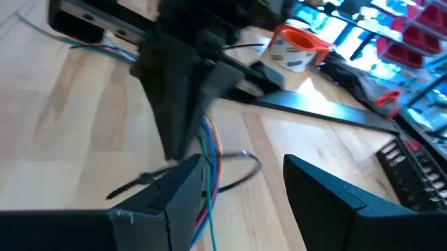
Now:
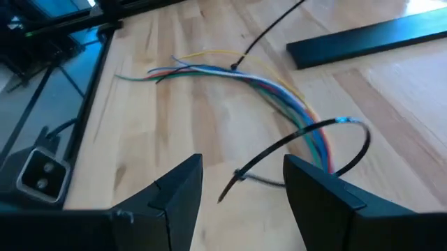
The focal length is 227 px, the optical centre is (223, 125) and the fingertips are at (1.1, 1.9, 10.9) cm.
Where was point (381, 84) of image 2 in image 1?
[271, 132]
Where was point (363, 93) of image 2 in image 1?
[257, 134]
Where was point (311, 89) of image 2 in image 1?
[221, 116]
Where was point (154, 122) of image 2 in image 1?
[51, 85]
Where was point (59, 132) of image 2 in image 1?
out of view
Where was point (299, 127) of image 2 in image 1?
[202, 144]
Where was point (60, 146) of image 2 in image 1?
out of view
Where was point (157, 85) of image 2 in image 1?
[71, 50]
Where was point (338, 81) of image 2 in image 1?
[243, 118]
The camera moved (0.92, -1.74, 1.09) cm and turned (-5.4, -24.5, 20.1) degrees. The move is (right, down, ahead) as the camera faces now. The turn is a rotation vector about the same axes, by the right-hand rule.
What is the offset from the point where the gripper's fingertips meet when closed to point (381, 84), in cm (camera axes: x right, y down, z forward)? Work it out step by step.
Match in image 1: (271, 132)
Lens distortion: small
Corrected for the turn = (271, 132) rotated by (5.4, 24.5, -20.1) degrees = (384, 70)
Shift in y = 70 - 84 = -14 px
Pixels from centre = 70 - 125 = -55 px
Depth = (focal length * move down - pixels from centre * move ahead) / shift = (227 * (-1.74) - (-55) * 1.09) / (-14) = (-394.98 - (-59.95)) / (-14) = -335.03 / (-14) = 23.9 cm
Right of the camera ~ 16.8 cm
Down from the camera ~ -4.4 cm
Offset = (right, down, depth) - fingertips = (16.8, -4.4, 23.9) - (1.1, 1.9, 10.9) = (15.7, -6.3, 13.0) cm
Would the fingertips close on that exact spot? no
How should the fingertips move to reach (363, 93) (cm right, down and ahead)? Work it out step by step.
Match in image 1: (257, 134)
Lens distortion: small
Corrected for the turn = (257, 134) rotated by (5.4, 24.5, -20.1) degrees = (366, 79)
Shift in y = 79 - 93 = -14 px
Pixels from centre = 79 - 125 = -46 px
Depth = (focal length * move down - pixels from centre * move ahead) / shift = (227 * (-1.74) - (-46) * 1.09) / (-14) = (-394.98 - (-50.14)) / (-14) = -344.84 / (-14) = 24.6 cm
Right of the camera = (x - centre x) * depth / focal length = (363 - 223) * 24.6 / 227 = 15.2 cm
Down from the camera = (y - centre y) * depth / focal length = (93 - 125) * 24.6 / 227 = -3.5 cm
Offset = (right, down, depth) - fingertips = (15.2, -3.5, 24.6) - (1.1, 1.9, 10.9) = (14.1, -5.4, 13.7) cm
Would the fingertips close on that exact spot? no
